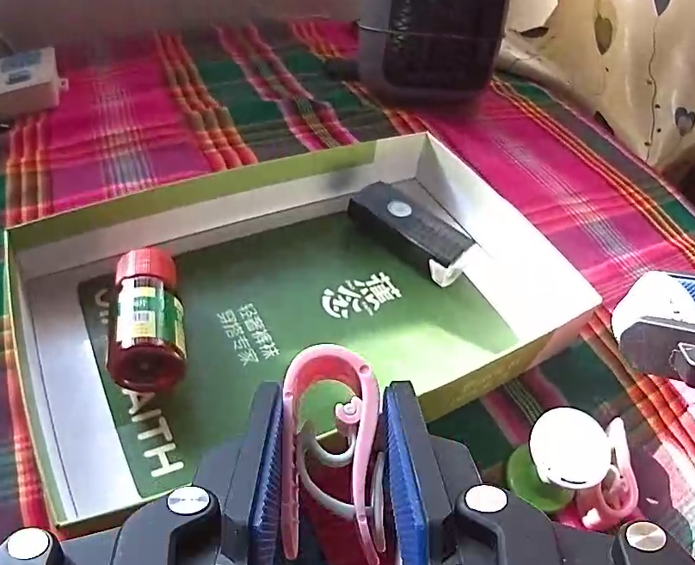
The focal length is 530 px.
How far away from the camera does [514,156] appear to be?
0.376 m

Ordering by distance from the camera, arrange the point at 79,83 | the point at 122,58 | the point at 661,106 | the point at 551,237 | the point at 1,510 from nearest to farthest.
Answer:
1. the point at 1,510
2. the point at 551,237
3. the point at 79,83
4. the point at 122,58
5. the point at 661,106

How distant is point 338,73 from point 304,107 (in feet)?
0.251

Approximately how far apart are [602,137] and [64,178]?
1.437 feet

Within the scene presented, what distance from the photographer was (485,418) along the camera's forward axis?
218 millimetres

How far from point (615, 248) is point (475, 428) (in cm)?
18.0

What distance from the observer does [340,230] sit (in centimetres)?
28.4

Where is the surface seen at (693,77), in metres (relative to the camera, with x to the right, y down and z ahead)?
(0.410, -0.234, 0.493)

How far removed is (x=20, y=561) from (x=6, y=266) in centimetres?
16.8

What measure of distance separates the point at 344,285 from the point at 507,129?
23.7 cm

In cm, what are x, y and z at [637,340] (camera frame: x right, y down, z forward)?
(8.8, 1.8, 14.4)

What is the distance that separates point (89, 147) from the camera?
0.310 metres

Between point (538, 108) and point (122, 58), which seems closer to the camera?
point (122, 58)

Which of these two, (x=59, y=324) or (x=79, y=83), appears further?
(x=79, y=83)

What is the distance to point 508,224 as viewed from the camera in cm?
26.9

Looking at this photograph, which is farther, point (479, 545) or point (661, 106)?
point (661, 106)

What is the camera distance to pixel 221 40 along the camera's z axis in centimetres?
45.3

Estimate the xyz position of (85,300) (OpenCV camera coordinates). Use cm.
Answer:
(-12.1, 0.9, 22.5)

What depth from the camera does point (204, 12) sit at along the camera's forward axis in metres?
0.455

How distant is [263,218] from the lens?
0.280m

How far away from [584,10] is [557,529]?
65.2cm

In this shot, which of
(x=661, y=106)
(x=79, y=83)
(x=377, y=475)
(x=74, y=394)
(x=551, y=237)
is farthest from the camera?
(x=661, y=106)

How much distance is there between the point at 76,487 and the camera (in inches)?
6.50
